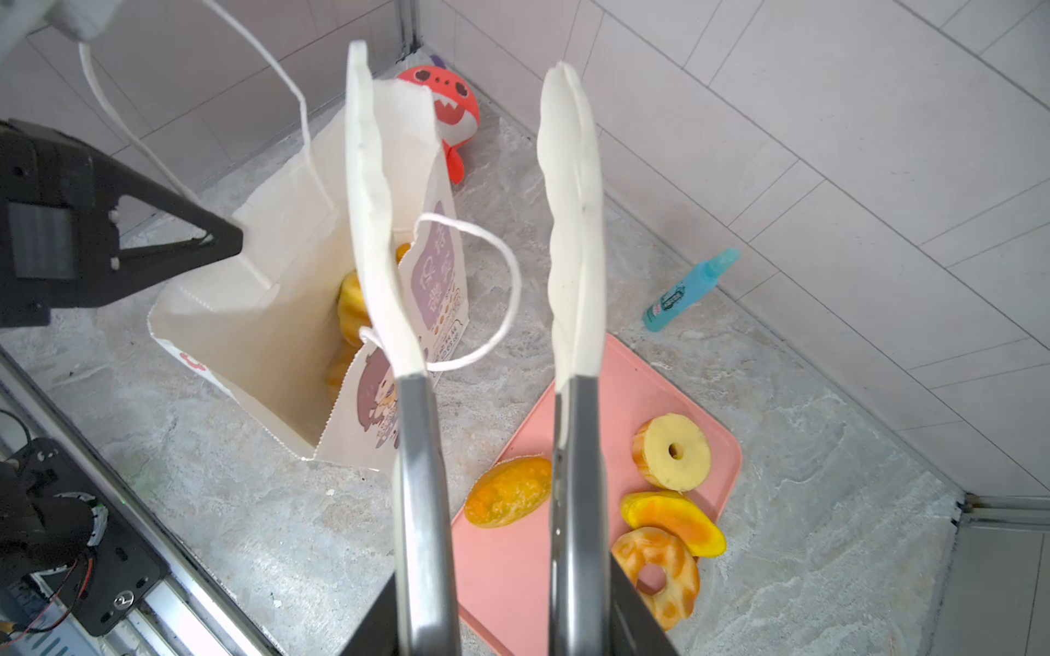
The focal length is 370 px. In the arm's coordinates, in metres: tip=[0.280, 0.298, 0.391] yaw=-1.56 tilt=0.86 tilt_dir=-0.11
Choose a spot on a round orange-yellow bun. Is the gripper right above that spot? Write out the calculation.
Round orange-yellow bun: at (643, 548)
Going straight down, the gripper lands at: (458, 525)
Error right in the picture ≈ 0.208 m
Error up in the picture ≈ -0.023 m
Picture right, in the arm's axes = (cos(yaw), sin(yaw)) = (cos(-1.56), sin(-1.56)) = (0.011, -1.000)
Picture up, in the arm's axes = (-sin(yaw), cos(yaw)) = (1.000, 0.011)
Move = error right × picture right + error up × picture up = 0.208 × (0.011, -1.000) + (-0.023) × (1.000, 0.011) = (-0.021, -0.208) m
Goal = tip + move = (0.280, 0.298) + (-0.021, -0.208) = (0.259, 0.090) m
Distance to move = √((-0.021)² + (-0.208)²) = 0.209 m
Lined up (within 0.02 m)? 0.209 ≥ 0.02, so no
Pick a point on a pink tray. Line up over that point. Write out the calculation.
Pink tray: at (501, 556)
Going straight down, the gripper lands at: (458, 525)
Error right in the picture ≈ 0.051 m
Error up in the picture ≈ -0.033 m
Picture right, in the arm's axes = (cos(yaw), sin(yaw)) = (cos(-1.56), sin(-1.56)) = (0.011, -1.000)
Picture up, in the arm's axes = (-sin(yaw), cos(yaw)) = (1.000, 0.011)
Move = error right × picture right + error up × picture up = 0.051 × (0.011, -1.000) + (-0.033) × (1.000, 0.011) = (-0.032, -0.051) m
Goal = tip + move = (0.280, 0.298) + (-0.032, -0.051) = (0.248, 0.247) m
Distance to move = √((-0.032)² + (-0.051)²) = 0.060 m
Already lined up (within 0.02 m)? 0.060 ≥ 0.02, so no
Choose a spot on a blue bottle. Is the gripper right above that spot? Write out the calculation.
Blue bottle: at (701, 279)
Going straight down, the gripper lands at: (458, 525)
Error right in the picture ≈ 0.274 m
Error up in the picture ≈ 0.252 m
Picture right, in the arm's axes = (cos(yaw), sin(yaw)) = (cos(-1.56), sin(-1.56)) = (0.011, -1.000)
Picture up, in the arm's axes = (-sin(yaw), cos(yaw)) = (1.000, 0.011)
Move = error right × picture right + error up × picture up = 0.274 × (0.011, -1.000) + 0.252 × (1.000, 0.011) = (0.255, -0.271) m
Goal = tip + move = (0.280, 0.298) + (0.255, -0.271) = (0.535, 0.027) m
Distance to move = √(0.255² + (-0.271)²) = 0.372 m
Lined up (within 0.02 m)? 0.372 ≥ 0.02, so no
